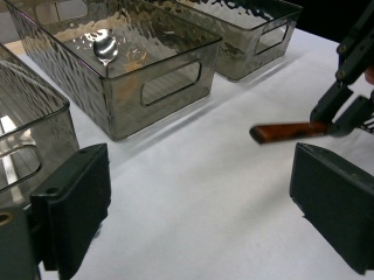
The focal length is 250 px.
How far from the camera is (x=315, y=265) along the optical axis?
192 mm

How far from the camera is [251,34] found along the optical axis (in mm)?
319

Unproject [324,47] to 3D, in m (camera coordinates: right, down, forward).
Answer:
(0.261, -0.177, 0.486)

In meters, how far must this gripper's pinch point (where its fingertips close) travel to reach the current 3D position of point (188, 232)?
0.110

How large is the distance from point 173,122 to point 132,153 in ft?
0.210

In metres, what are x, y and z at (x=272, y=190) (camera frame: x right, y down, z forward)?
(0.080, 0.047, 0.238)

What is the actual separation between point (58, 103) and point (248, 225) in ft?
0.595

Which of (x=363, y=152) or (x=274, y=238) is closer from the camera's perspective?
(x=274, y=238)

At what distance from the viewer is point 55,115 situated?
0.176 meters

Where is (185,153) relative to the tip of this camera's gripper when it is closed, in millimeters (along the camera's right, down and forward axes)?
(-9, 6, 148)

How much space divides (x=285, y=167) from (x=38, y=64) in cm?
35.1

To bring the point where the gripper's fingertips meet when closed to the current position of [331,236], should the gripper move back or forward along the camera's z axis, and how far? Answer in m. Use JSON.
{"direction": "back", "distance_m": 0.036}

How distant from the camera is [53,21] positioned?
389 mm

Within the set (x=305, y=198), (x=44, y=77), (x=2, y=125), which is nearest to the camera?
(x=305, y=198)

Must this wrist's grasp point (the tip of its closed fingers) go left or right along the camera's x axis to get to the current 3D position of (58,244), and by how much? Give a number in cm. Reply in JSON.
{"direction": "left", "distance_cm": 4.0}

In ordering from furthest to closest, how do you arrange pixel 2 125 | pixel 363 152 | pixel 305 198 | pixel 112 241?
pixel 363 152 → pixel 2 125 → pixel 112 241 → pixel 305 198

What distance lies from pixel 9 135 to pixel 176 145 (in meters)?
0.151

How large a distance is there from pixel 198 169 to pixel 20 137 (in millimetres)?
150

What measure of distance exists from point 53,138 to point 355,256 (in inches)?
7.44

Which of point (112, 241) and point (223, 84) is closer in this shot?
point (112, 241)

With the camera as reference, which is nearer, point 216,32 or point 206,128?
point 206,128

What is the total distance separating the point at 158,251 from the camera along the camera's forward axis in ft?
0.619

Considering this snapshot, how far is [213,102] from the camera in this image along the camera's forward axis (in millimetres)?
330

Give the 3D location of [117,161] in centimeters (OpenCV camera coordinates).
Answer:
(-6.8, 2.1, 24.6)

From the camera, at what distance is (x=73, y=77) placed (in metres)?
0.264

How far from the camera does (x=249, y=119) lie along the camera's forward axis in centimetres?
31.0

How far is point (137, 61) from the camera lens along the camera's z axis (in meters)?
0.382
